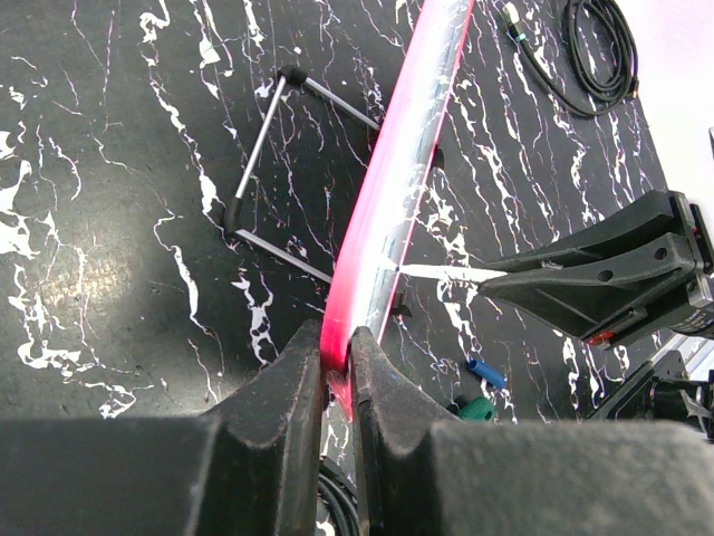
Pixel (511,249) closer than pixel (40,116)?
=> no
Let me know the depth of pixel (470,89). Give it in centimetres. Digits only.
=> 52.4
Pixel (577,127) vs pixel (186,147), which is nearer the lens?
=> pixel (186,147)
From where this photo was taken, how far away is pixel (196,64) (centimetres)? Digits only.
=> 35.1
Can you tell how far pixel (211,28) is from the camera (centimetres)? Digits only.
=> 36.3
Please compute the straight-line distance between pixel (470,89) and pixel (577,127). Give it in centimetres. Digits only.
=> 20.0
